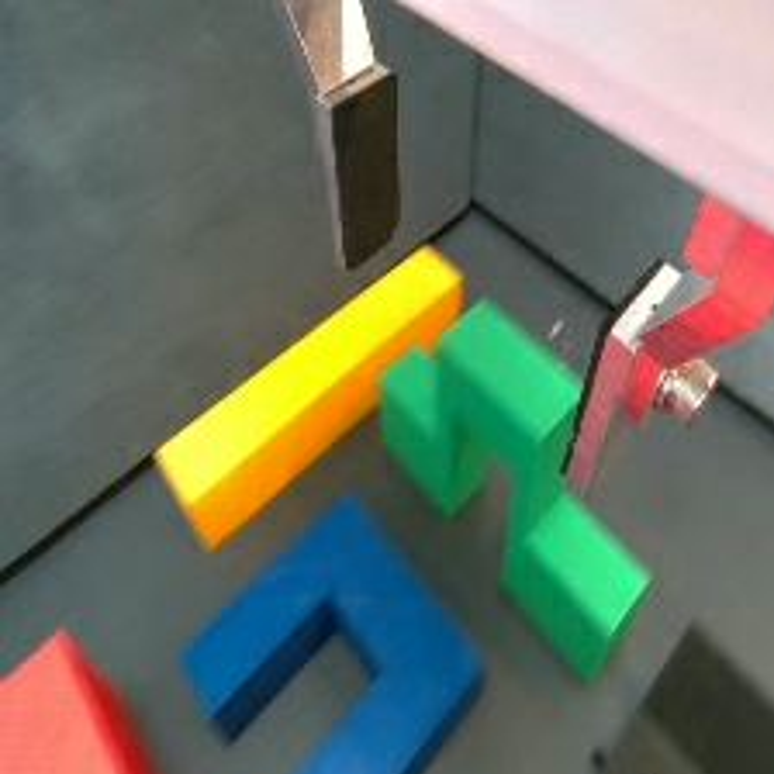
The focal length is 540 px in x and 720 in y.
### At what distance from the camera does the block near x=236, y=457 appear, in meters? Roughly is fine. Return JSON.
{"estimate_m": 0.29}

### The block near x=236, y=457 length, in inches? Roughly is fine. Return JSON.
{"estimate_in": 8}

